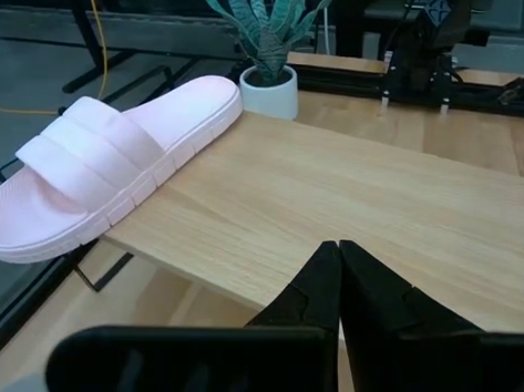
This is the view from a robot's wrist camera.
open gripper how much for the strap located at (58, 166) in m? 0.026
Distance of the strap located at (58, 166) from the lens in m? 0.254
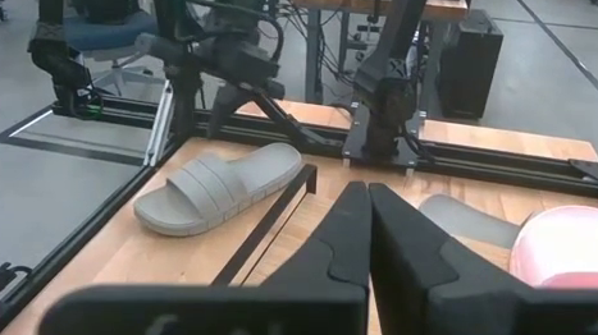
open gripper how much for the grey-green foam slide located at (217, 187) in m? 0.102
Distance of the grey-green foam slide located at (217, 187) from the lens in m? 0.565
